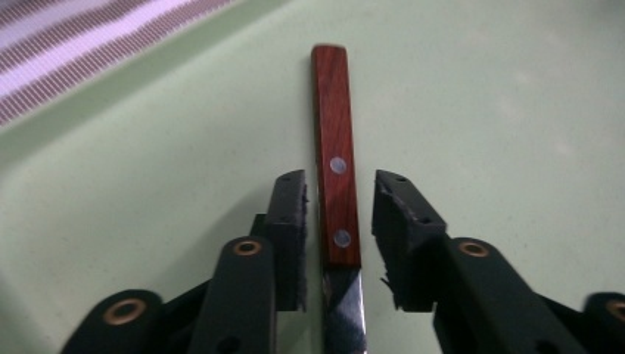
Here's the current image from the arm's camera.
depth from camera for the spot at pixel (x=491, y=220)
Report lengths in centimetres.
The camera is 13.0 cm from the spot at pixel (x=491, y=220).
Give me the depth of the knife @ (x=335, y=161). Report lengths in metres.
That's 0.103 m.
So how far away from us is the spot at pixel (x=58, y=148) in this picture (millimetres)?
About 116 mm from the camera.
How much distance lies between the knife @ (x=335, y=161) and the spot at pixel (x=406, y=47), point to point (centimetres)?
It's about 9.7 cm.
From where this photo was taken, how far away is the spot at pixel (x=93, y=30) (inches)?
About 5.7 in.
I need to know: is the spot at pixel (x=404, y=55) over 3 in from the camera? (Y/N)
Y
